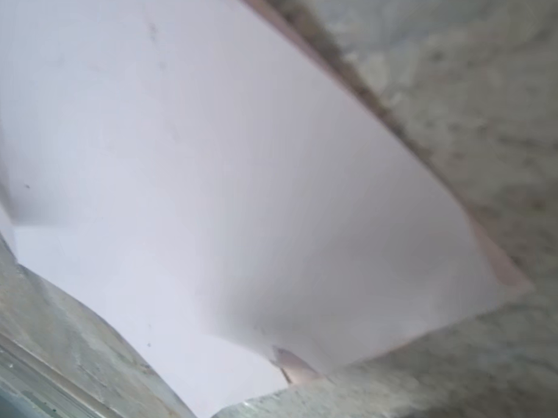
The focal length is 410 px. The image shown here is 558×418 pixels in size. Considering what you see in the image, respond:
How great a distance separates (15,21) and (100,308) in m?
0.10

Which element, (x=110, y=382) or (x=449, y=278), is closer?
(x=449, y=278)

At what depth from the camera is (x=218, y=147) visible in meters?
0.07

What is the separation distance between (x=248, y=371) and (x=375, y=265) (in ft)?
0.19

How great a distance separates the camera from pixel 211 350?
0.12 m

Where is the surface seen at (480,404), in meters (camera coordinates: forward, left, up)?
(0.075, -0.037, -0.034)

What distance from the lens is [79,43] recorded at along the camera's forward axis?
0.211ft

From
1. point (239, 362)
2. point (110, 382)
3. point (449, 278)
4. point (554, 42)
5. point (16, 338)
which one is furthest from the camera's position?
point (16, 338)

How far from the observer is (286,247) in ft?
0.25

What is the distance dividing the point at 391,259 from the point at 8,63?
0.255ft

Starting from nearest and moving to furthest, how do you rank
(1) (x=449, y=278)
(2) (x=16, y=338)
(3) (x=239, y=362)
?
(1) (x=449, y=278), (3) (x=239, y=362), (2) (x=16, y=338)

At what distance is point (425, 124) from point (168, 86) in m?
0.04

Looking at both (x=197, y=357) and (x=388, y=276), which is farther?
(x=197, y=357)

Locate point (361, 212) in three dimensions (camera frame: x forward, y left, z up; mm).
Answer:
(65, -13, -1)

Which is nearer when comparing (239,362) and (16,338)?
(239,362)

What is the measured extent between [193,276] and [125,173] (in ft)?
0.10

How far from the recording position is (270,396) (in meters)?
0.12

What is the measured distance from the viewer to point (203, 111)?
63mm

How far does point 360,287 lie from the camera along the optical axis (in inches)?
2.94

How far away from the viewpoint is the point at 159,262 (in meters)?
0.10

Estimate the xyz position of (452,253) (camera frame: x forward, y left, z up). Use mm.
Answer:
(62, -26, -6)

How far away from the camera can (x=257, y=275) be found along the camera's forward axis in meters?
0.09

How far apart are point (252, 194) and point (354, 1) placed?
3.3cm
